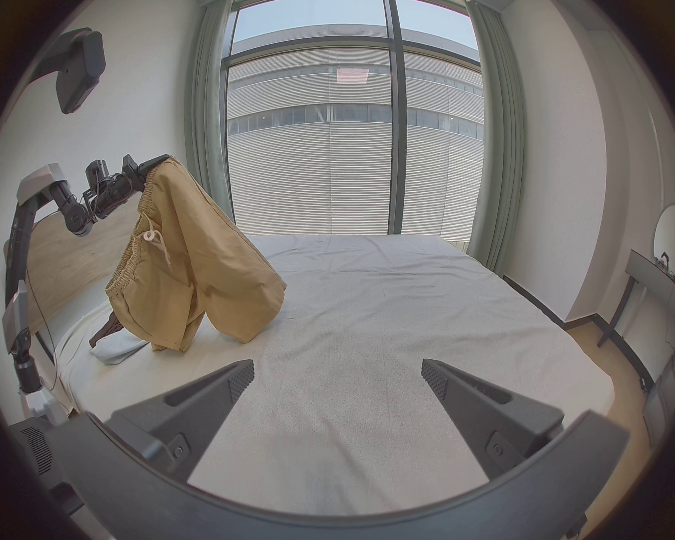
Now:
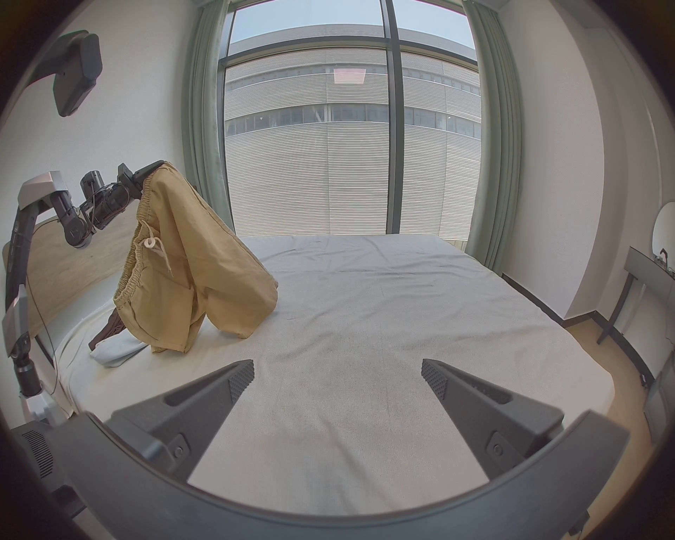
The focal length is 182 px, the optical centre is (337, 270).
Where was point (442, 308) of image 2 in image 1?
[443, 309]
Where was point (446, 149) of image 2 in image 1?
[448, 150]
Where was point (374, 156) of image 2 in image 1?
[376, 156]
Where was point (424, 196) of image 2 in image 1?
[426, 197]
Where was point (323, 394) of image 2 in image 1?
[324, 394]
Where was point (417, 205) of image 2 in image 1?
[419, 206]
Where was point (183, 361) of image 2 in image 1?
[183, 361]
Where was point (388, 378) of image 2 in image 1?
[389, 378]
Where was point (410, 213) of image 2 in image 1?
[412, 215]
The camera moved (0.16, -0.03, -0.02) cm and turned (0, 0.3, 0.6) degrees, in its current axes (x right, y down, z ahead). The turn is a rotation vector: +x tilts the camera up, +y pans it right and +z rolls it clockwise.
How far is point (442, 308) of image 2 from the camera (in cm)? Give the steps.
Match in image 1: (443, 309)
Lens distortion: too large to triangulate
Depth by eye ≈ 51.6 cm
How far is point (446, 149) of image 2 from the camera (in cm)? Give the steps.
Match in image 1: (448, 150)
Lens distortion: too large to triangulate
Depth by eye ≈ 114.2 cm
